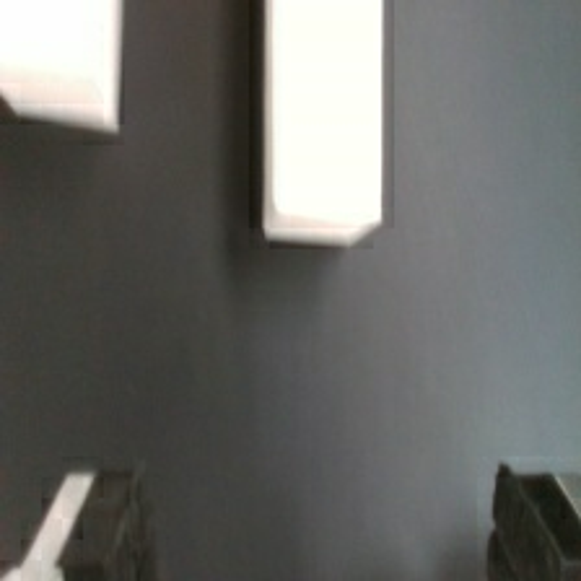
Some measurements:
1. How far does the camera sit from pixel 271,258?
roughly 14.1 centimetres
2. Next, the distance between pixel 426,141 and pixel 208,450.
roughly 10.0 centimetres
3. Between pixel 3,538 and pixel 299,219, what's the distance?
roughly 10.5 centimetres
4. Tell me how far into the scene pixel 208,450 sits, measured from the camera.
roughly 13.4 centimetres
5. Please compute the straight-line distance between pixel 237,162 and pixel 382,107.
roughly 5.4 centimetres
